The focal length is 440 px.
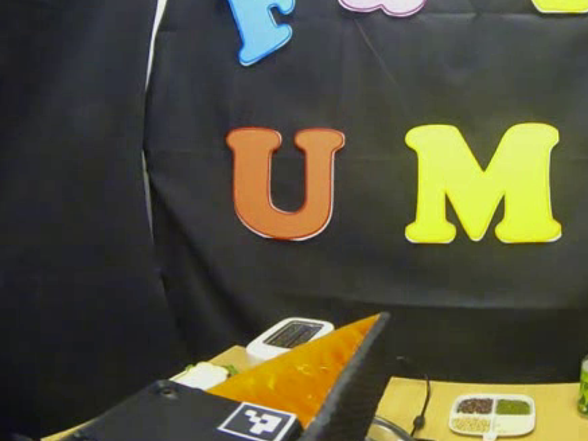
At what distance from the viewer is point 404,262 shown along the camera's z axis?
90.7cm

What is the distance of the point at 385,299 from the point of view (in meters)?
0.938

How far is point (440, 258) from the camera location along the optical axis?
871mm

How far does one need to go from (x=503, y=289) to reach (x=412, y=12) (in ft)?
2.392

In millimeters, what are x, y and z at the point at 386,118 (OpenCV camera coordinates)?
(196, -247, 889)

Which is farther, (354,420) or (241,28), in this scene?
(241,28)

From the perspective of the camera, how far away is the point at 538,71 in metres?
0.732

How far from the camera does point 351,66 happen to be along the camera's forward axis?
91.2 cm

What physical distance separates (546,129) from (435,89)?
0.856 feet

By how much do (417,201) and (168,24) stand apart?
0.885 metres

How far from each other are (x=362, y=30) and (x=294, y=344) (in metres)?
0.763

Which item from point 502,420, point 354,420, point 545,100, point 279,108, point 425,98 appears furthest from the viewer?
point 279,108

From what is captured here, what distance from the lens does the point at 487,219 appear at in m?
0.819

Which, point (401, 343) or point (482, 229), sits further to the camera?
point (401, 343)

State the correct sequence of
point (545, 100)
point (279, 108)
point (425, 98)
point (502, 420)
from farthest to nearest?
point (279, 108) → point (425, 98) → point (545, 100) → point (502, 420)

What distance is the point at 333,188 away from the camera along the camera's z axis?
3.145ft

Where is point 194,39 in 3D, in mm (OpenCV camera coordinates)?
(-319, -513, 1088)

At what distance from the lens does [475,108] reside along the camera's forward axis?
805mm

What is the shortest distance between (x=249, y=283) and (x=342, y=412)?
3.288ft

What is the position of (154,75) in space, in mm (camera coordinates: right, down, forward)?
(-427, -401, 1116)

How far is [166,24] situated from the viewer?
110.5 cm

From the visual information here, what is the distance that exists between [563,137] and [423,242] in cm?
39.2

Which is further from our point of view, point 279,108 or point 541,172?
point 279,108
